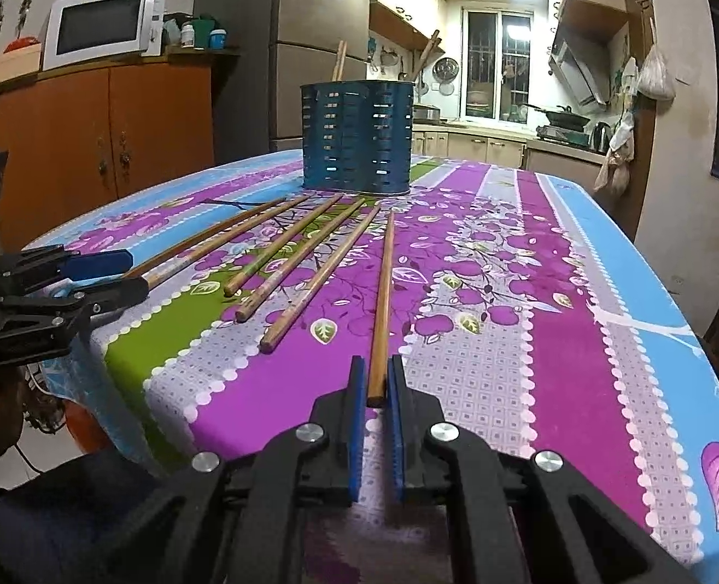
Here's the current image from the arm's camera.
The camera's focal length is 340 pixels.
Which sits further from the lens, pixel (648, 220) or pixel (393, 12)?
Pixel (393, 12)
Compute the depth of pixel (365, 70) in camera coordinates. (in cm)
About 127.1 cm
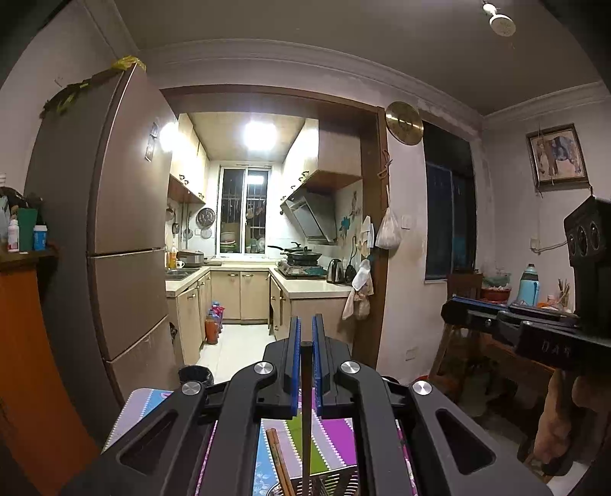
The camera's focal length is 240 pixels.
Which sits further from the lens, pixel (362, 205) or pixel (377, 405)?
Pixel (362, 205)
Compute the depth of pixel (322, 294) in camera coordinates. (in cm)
About 166.8 cm
